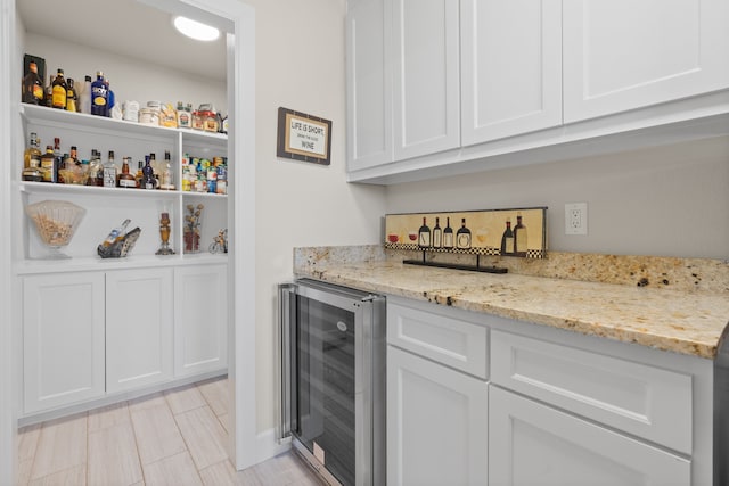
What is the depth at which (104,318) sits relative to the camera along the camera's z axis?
215cm

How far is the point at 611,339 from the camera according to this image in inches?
27.9

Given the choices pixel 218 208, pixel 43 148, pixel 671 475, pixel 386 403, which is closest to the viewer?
pixel 671 475

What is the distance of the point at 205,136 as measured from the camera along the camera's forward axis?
2.62m

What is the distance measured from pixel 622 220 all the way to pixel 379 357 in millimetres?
1003

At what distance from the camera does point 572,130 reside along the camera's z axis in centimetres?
108

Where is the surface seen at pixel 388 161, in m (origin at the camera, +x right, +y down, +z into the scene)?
(0.12, -0.39, 1.65)

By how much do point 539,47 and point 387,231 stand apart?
45.7 inches

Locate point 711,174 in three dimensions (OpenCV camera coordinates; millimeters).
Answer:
(1066, -210, 1057)

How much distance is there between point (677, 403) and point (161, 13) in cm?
290

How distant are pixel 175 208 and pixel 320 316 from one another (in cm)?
183

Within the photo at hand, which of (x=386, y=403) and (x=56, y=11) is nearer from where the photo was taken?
(x=386, y=403)

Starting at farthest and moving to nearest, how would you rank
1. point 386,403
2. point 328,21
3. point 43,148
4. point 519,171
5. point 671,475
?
1. point 43,148
2. point 328,21
3. point 519,171
4. point 386,403
5. point 671,475

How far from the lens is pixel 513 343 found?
0.87m

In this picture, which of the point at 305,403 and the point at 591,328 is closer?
the point at 591,328

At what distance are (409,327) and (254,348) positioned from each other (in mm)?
841

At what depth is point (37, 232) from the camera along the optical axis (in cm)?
221

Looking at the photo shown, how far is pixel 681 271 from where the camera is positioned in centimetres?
109

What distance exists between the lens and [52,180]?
2119 millimetres

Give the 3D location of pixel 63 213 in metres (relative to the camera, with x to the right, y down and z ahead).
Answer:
(-1.90, -0.19, 2.17)

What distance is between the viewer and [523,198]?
4.96ft

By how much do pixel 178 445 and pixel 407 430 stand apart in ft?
4.35

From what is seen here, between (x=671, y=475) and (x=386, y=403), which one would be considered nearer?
(x=671, y=475)
